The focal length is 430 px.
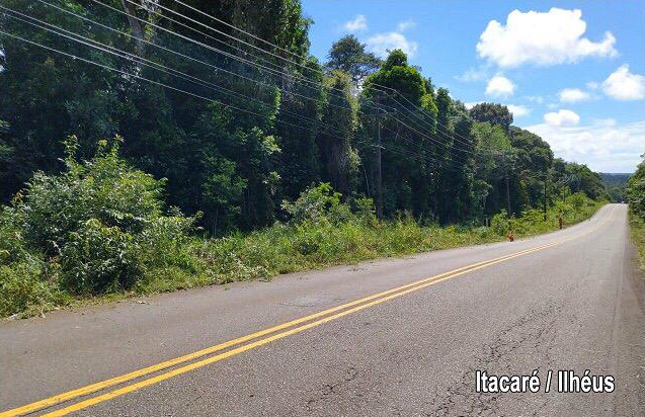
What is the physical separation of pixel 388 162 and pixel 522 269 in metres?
28.0

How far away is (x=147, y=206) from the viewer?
35.3 ft

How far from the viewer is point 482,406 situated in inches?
152

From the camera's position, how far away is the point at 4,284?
23.8ft

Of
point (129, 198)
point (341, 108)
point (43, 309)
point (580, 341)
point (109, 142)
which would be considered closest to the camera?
point (580, 341)

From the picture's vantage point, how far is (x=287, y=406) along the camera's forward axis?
148 inches

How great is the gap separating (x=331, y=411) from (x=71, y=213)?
8408 millimetres

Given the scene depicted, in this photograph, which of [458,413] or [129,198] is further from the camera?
[129,198]

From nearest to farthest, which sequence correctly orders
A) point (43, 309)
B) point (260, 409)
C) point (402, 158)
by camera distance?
point (260, 409) < point (43, 309) < point (402, 158)

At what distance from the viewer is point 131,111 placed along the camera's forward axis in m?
19.6

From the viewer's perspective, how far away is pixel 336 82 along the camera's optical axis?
30547 mm

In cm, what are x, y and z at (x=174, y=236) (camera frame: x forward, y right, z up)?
(1107, -378, -71)

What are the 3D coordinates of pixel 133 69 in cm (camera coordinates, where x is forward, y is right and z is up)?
(2021, -883, 650)

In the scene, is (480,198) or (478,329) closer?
(478,329)

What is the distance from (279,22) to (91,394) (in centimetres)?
2370

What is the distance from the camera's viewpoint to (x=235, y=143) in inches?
884

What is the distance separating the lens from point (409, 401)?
391 cm

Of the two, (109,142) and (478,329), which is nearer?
(478,329)

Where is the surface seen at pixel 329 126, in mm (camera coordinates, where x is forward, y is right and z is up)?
(30656, 500, 5839)

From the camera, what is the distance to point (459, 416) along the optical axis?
3658mm

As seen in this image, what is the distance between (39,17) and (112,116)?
14.5 feet

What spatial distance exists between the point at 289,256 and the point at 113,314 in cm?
716

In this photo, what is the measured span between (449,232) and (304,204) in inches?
384
